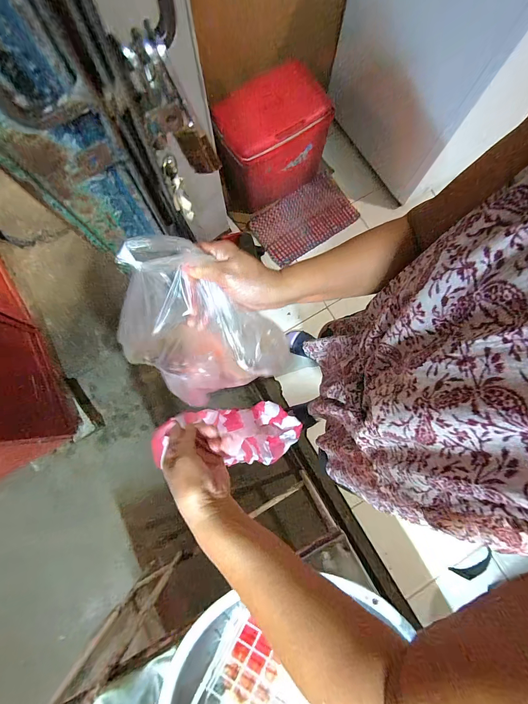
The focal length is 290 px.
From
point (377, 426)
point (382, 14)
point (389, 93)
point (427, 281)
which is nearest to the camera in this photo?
point (427, 281)

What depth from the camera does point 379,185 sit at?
1.447 m

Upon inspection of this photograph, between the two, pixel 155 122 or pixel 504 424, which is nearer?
pixel 504 424

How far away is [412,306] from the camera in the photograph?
0.275 meters

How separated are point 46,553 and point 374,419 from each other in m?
1.695

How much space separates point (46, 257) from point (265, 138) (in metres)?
1.091

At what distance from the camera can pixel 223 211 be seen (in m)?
1.331

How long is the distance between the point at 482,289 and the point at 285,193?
4.549 feet

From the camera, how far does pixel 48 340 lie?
1258mm

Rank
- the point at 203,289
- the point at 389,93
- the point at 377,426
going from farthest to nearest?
the point at 389,93 → the point at 203,289 → the point at 377,426

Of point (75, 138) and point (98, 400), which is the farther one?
point (98, 400)

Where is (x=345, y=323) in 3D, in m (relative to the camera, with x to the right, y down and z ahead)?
(0.160, -0.055, 0.577)

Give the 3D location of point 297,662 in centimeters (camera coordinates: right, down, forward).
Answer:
(2.7, 25.5, 24.1)

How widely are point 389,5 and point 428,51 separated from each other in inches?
8.94

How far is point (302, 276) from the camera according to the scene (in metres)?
0.364

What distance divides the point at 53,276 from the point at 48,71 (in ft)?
4.708

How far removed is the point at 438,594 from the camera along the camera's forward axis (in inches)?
43.89

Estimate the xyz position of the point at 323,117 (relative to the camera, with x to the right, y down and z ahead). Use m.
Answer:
(0.229, -0.911, 1.144)

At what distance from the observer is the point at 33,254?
131.0cm

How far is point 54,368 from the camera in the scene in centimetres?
124.5

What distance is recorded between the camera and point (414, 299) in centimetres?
27.1

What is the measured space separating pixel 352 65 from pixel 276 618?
1.598 metres

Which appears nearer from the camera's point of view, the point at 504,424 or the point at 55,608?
the point at 504,424
